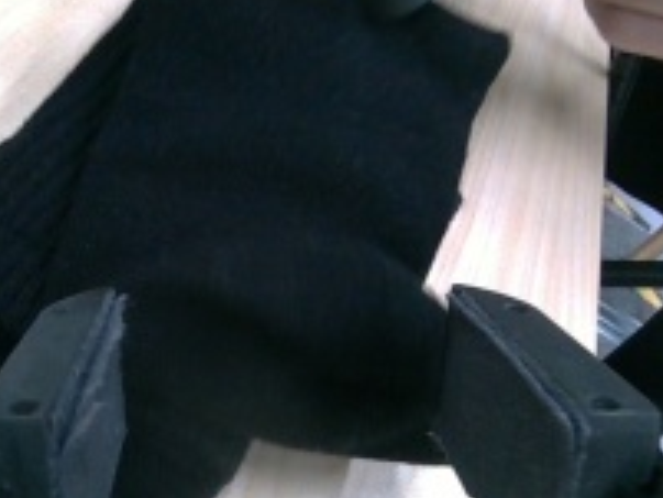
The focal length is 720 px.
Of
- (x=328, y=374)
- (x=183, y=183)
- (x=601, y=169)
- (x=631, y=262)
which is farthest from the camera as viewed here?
(x=631, y=262)

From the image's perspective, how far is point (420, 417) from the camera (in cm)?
11.8

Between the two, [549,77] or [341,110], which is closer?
[341,110]

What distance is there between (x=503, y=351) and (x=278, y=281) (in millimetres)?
49

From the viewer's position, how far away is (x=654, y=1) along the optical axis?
0.221 m

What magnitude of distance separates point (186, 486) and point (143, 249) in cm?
4.1

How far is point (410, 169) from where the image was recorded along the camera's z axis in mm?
159

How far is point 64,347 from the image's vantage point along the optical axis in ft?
0.252

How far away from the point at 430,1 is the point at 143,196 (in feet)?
0.257

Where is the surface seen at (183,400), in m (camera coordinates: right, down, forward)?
(-0.024, 0.025, 0.114)

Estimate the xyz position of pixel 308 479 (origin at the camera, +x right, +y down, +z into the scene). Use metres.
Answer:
(-0.005, 0.048, 0.147)

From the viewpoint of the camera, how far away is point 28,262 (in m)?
0.120

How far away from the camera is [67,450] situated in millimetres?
65

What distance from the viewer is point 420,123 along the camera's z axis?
166 mm

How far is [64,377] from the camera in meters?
0.070

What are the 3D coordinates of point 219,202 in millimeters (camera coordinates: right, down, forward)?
(-23, -9, 142)

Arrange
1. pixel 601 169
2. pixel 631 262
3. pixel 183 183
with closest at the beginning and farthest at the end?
1. pixel 183 183
2. pixel 601 169
3. pixel 631 262

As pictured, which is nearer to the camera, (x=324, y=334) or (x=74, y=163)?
(x=324, y=334)

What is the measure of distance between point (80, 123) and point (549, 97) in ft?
0.685

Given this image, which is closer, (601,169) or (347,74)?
(347,74)

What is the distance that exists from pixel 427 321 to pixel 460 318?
0.049 feet

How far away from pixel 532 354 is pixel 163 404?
0.186ft

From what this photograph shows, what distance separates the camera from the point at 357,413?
4.66 inches
